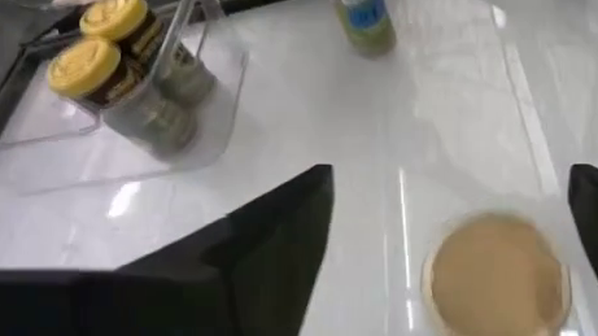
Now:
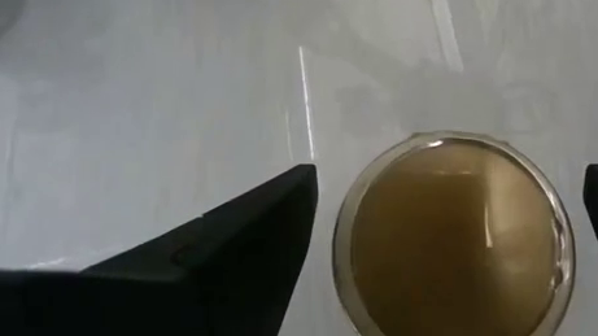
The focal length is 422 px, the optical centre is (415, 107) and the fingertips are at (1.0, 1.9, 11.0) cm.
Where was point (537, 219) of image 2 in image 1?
[542, 265]
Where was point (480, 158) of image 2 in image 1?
[508, 226]
